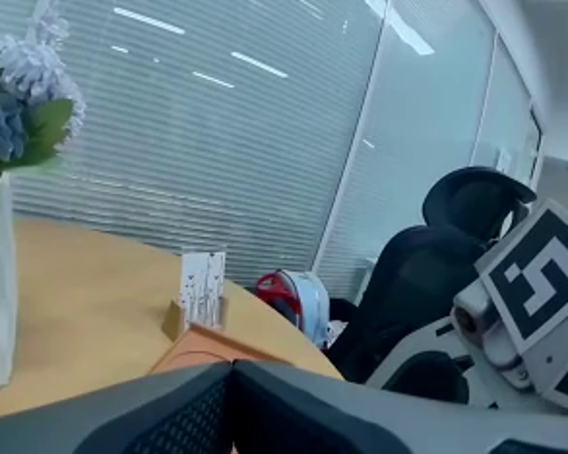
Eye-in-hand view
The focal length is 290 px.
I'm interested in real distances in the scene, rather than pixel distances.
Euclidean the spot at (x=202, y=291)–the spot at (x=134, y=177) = 48.6 cm
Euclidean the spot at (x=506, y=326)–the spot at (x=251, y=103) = 89.0 cm
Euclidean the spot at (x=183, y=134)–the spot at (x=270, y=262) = 56.9 cm
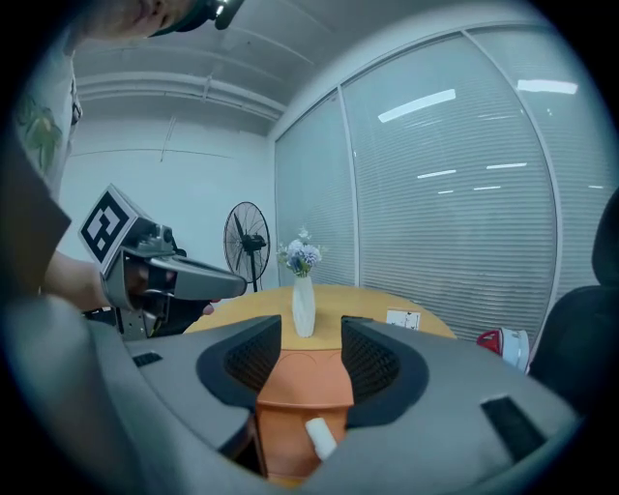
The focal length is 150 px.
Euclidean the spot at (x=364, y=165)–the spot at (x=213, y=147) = 183.2 cm
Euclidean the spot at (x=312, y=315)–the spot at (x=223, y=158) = 204.7 cm
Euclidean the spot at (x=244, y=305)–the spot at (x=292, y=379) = 56.9 cm
